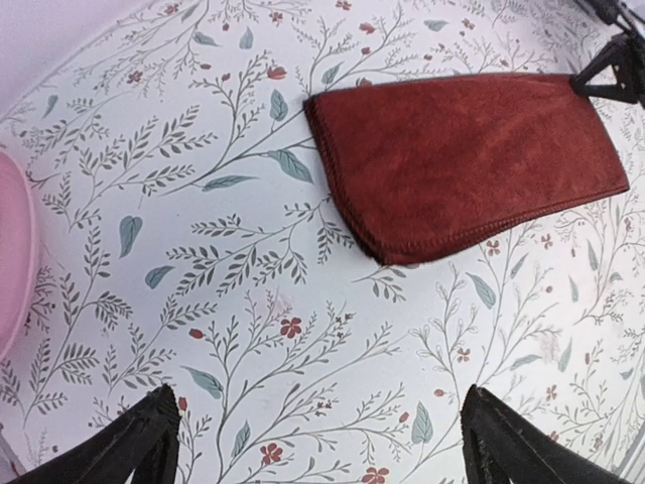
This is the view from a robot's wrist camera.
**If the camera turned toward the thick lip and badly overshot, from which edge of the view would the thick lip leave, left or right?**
right

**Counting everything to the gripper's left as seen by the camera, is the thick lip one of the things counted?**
yes

